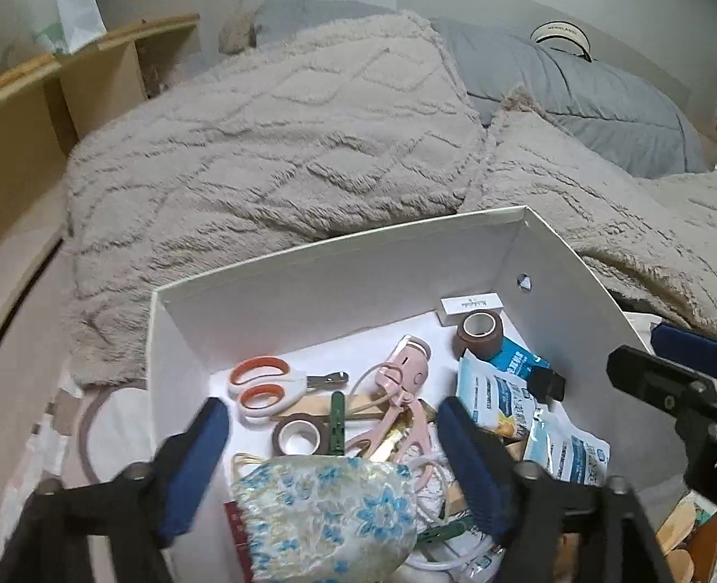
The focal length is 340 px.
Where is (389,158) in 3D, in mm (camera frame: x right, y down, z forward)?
(42, -170, 410)

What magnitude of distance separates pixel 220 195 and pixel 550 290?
318 mm

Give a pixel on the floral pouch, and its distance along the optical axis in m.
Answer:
(327, 520), 0.151 m

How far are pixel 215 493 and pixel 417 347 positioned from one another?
0.184 m

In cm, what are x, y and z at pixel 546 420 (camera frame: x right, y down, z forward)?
(13.6, 8.8, 20.2)

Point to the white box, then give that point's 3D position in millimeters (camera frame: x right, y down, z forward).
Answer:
(333, 272), at (-18, -14, 243)

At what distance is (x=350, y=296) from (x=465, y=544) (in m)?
0.204

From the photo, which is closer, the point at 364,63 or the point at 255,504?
the point at 255,504

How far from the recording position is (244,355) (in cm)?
27.2

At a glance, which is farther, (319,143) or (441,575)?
(319,143)

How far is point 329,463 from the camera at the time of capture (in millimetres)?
176

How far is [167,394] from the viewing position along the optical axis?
0.540ft

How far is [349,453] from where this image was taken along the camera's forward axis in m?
0.231

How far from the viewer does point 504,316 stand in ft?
1.084

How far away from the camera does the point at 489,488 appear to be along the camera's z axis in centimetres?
6.8

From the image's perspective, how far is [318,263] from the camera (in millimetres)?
231

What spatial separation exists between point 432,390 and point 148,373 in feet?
0.711

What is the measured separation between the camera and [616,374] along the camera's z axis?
0.366 feet

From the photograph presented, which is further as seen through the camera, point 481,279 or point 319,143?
point 319,143
